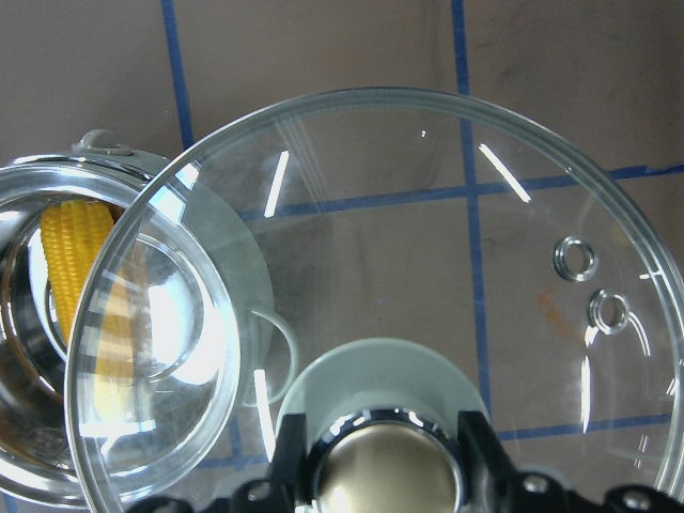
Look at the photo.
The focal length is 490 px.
Point <565, 88> and point <381, 459>: distance?
Options: 38.8 cm | 84.5 cm | 57.2 cm | 124.7 cm

38.8 cm

Is point <345, 91> located more distant from the camera compared to point <563, 241>?
Options: No | Yes

No

Estimate, in the real 3D scene, the distance from point <249, 139> to point <345, 91>.
Options: 11.4 cm | 4.4 cm | 2.8 cm | 7.1 cm

4.4 cm

How far does the camera sit from point <400, 316>?
Options: 43.0 cm | 22.4 cm

43.0 cm

how much further is point <542, 70> than point <381, 459> from the cam
Options: 52.2 cm | 28.3 cm

28.3 cm

Point <542, 70> from point <400, 316>, distance?
Options: 24.2 cm | 5.6 cm | 2.7 cm | 11.7 cm

24.2 cm

